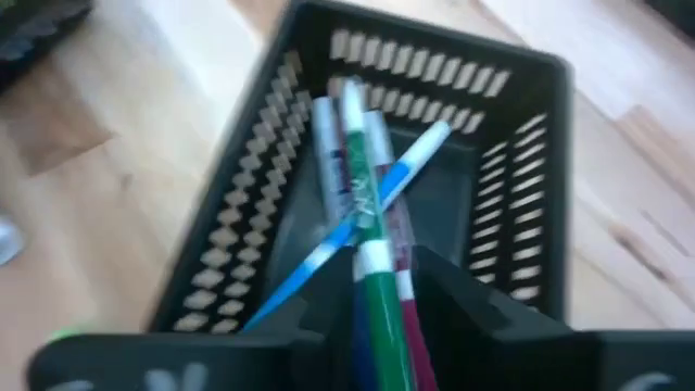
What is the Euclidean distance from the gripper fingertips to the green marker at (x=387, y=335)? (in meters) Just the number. 0.023
